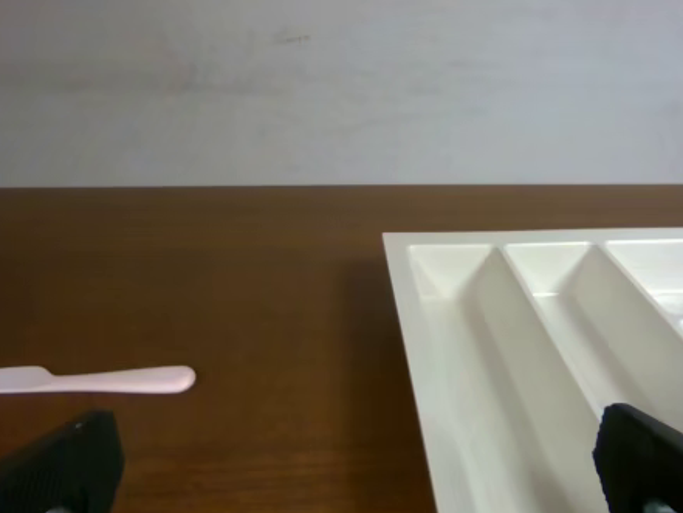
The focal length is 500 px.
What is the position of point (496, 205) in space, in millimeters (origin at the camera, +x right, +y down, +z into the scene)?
(178, -59, 569)

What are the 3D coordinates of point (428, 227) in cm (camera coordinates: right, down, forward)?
(9.1, -3.1, 52.3)

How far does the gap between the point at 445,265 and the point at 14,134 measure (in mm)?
502

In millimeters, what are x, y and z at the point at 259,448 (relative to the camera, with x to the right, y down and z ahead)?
(-48, 112, 296)

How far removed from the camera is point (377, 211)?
55.5cm

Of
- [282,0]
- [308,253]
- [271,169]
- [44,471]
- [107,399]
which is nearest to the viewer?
[44,471]

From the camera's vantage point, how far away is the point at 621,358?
1.136 ft

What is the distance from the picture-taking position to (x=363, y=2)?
516 millimetres

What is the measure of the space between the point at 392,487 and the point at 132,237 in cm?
35.9

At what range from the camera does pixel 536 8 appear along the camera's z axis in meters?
0.520

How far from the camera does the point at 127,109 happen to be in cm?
56.4

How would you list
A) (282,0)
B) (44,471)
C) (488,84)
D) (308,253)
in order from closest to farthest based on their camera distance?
(44,471) → (308,253) → (282,0) → (488,84)

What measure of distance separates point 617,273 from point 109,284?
0.411 meters

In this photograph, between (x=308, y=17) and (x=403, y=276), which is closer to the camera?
(x=403, y=276)

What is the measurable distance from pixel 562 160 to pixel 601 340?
0.996ft

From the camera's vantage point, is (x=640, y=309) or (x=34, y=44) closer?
(x=640, y=309)

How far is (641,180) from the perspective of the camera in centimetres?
61.3

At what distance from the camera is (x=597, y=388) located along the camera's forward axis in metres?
0.331

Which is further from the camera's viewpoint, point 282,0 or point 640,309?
point 282,0

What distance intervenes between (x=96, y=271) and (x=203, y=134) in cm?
20.7

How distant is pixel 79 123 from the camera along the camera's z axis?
57.0 cm

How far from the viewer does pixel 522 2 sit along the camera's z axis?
517 mm

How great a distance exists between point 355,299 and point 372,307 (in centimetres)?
1.7
